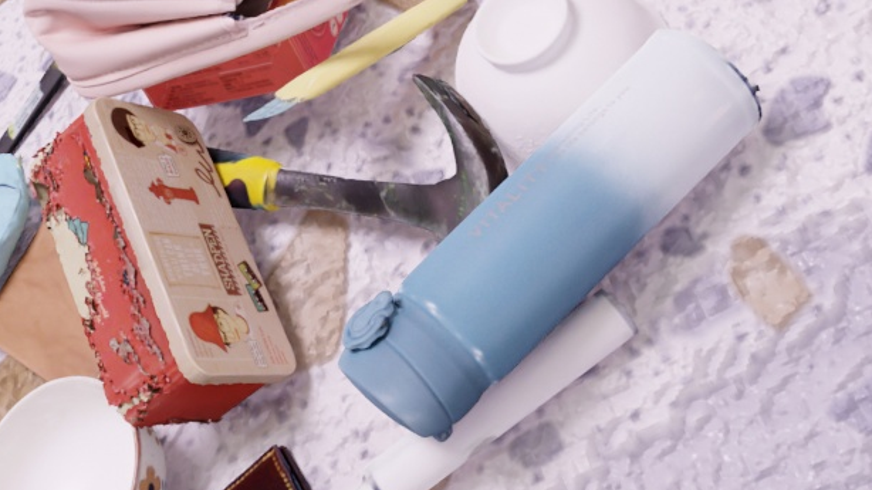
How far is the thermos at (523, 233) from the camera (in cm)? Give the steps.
Opposite edges: (370, 401), (725, 60)
True size across the view ≈ 22.3 cm
Apparent size = √((725 − 370)² + (401 − 60)²) = 492 px
Focal length ≈ 1300 px
Depth = focal length × true size ÷ apparent size = 1300 × 22.3 ÷ 492 = 58.9 cm
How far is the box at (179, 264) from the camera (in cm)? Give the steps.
Opposite edges: (87, 107), (221, 416)
True size across the view ≈ 18.1 cm
Apparent size = √((221 − 87)² + (416 − 107)²) = 337 px
Depth = focal length × true size ÷ apparent size = 1300 × 18.1 ÷ 337 = 69.8 cm
